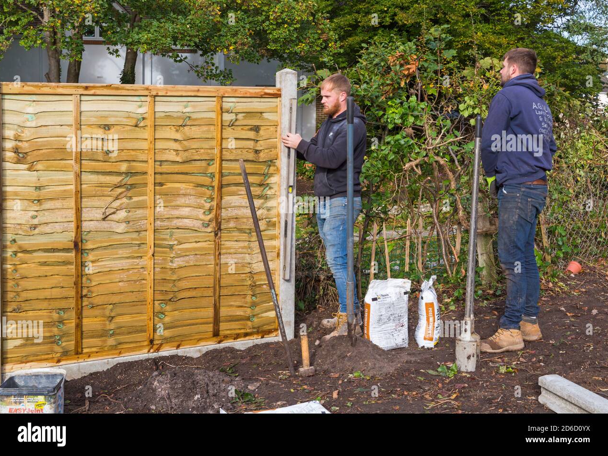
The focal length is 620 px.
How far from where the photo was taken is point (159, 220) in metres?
4.61

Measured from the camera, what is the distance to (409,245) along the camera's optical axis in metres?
6.27

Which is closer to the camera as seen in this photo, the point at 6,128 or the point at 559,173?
the point at 6,128

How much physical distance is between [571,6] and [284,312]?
1929cm

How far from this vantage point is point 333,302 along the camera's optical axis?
19.7 ft

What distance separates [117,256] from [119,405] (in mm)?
1118

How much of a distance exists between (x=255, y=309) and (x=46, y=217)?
176 centimetres

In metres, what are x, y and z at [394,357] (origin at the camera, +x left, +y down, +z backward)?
(-0.65, 0.94, -4.49)

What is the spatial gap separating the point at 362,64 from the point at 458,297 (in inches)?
96.9

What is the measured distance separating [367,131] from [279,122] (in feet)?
5.09

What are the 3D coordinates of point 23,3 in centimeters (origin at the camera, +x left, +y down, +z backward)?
(695, -555, -1528)

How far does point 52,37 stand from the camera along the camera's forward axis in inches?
605

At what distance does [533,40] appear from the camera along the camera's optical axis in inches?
779

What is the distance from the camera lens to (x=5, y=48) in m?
14.6

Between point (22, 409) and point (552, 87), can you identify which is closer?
point (22, 409)

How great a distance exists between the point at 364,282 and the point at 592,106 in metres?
3.45

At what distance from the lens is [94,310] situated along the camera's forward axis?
14.7 feet

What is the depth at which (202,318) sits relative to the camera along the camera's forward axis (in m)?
4.87

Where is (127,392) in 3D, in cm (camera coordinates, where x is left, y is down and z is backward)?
(121, 112, -423)

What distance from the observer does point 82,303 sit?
4.43m

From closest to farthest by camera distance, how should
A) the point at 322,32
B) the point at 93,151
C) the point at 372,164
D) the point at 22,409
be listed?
the point at 22,409
the point at 93,151
the point at 372,164
the point at 322,32

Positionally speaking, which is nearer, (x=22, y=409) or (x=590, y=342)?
(x=22, y=409)

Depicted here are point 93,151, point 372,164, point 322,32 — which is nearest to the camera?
point 93,151
